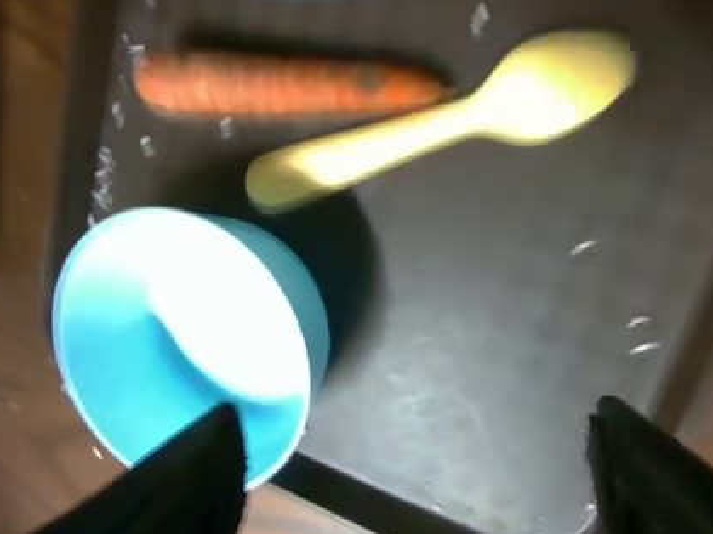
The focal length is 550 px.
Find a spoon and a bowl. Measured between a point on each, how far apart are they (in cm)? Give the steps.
Spoon: at (446, 121), depth ~ 21.0 cm
Bowl: at (182, 342), depth ~ 27.1 cm
Offset across the image ~ 15.7 cm
Depth offset = 27.1 - 21.0 = 6.1 cm
Straight-line distance = sqrt(offset across the image**2 + depth offset**2) = sqrt(15.7**2 + 6.1**2) = 16.8 cm
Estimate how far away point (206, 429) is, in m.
0.083
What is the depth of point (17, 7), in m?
0.266
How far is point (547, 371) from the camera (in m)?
0.225
